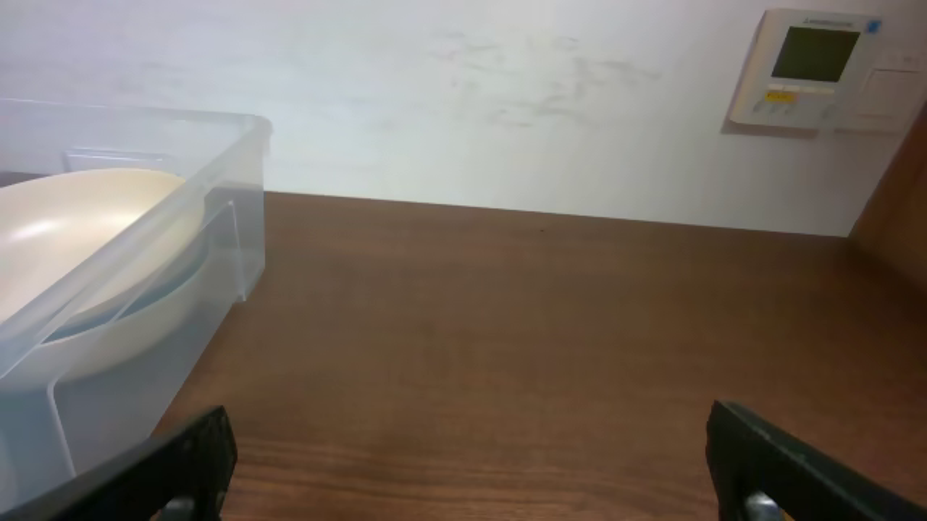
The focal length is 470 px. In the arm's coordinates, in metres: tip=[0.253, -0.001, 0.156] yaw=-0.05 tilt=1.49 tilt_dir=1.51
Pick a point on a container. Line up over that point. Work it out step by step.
Container: pixel (94, 366)
Going straight down, the gripper lands: below the picture
Gap right in the picture ≈ -0.161 m
Gap up in the picture ≈ 0.095 m
Picture right, in the arm's axes = (cos(yaw), sin(yaw)) = (cos(-0.05), sin(-0.05)) = (0.999, -0.050)
Picture up, in the arm's axes = (-sin(yaw), cos(yaw)) = (0.050, 0.999)
Move = gap right · picture right + gap up · picture up = -0.161 · (0.999, -0.050) + 0.095 · (0.050, 0.999) = (-0.156, 0.103) m
Target = tip + move = (0.253, -0.001) + (-0.156, 0.103) = (0.097, 0.102) m
Length of the move = √((-0.156)² + 0.103²) = 0.187 m
Lined up to begin with (within 0.02 m)? 0.187 ≥ 0.02, so no
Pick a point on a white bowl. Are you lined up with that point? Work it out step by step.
White bowl: pixel (68, 210)
Going straight down, the gripper lands: below the picture
Gap right in the picture ≈ -0.317 m
Gap up in the picture ≈ 0.288 m
Picture right, in the arm's axes = (cos(yaw), sin(yaw)) = (cos(-0.05), sin(-0.05)) = (0.999, -0.050)
Picture up, in the arm's axes = (-sin(yaw), cos(yaw)) = (0.050, 0.999)
Move = gap right · picture right + gap up · picture up = -0.317 · (0.999, -0.050) + 0.288 · (0.050, 0.999) = (-0.302, 0.304) m
Target = tip + move = (0.253, -0.001) + (-0.302, 0.304) = (-0.049, 0.303) m
Length of the move = √((-0.302)² + 0.304²) = 0.429 m
Lined up (within 0.02 m)? 0.429 ≥ 0.02, so no
